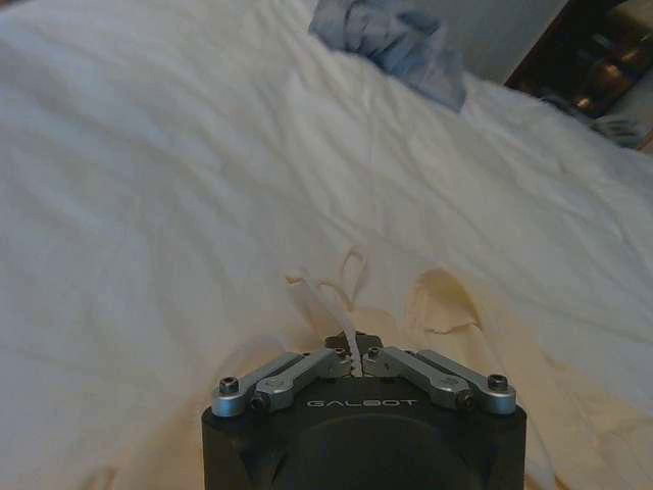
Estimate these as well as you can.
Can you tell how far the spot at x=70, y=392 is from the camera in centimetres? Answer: 19.1 centimeters or so.
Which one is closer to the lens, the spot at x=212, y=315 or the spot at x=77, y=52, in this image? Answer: The spot at x=212, y=315 is nearer.
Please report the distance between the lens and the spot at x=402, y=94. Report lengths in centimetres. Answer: It's roughly 80.3 centimeters from the lens.
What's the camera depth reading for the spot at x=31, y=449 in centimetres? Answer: Depth: 17.0 centimeters.
